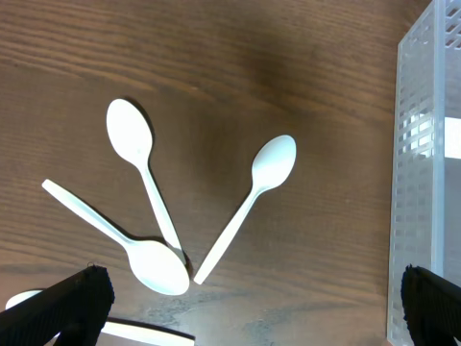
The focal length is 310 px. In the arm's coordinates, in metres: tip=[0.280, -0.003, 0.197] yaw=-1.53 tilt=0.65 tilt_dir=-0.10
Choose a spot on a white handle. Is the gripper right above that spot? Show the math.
White handle: pixel (226, 236)
Spot straight below the gripper: (228, 248)
Gap right in the image ≈ -0.002 m
Gap up in the image ≈ 0.011 m
Image right, in the arm's axes = (cos(yaw), sin(yaw)) = (cos(-1.53), sin(-1.53)) = (0.041, -0.999)
Image up, in the arm's axes = (-sin(yaw), cos(yaw)) = (0.999, 0.041)
Move = gap right * image right + gap up * image up = -0.002 * (0.041, -0.999) + 0.011 * (0.999, 0.041) = (0.011, 0.002) m
Target = tip + move = (0.280, -0.003) + (0.011, 0.002) = (0.291, -0.001) m
Distance to move = sqrt(0.011^2 + 0.002^2) = 0.011 m
Lined up (within 0.02 m)? 0.011 < 0.02, so yes
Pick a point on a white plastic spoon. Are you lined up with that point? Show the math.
White plastic spoon: pixel (275, 159)
Spot straight below the gripper: (228, 248)
Gap right in the image ≈ 0.045 m
Gap up in the image ≈ 0.088 m
Image right, in the arm's axes = (cos(yaw), sin(yaw)) = (cos(-1.53), sin(-1.53)) = (0.041, -0.999)
Image up, in the arm's axes = (-sin(yaw), cos(yaw)) = (0.999, 0.041)
Move = gap right * image right + gap up * image up = 0.045 * (0.041, -0.999) + 0.088 * (0.999, 0.041) = (0.090, -0.041) m
Target = tip + move = (0.280, -0.003) + (0.090, -0.041) = (0.370, -0.044) m
Distance to move = sqrt(0.090^2 + (-0.041)^2) = 0.099 m
Lined up (within 0.02 m)? 0.099 >= 0.02, so no
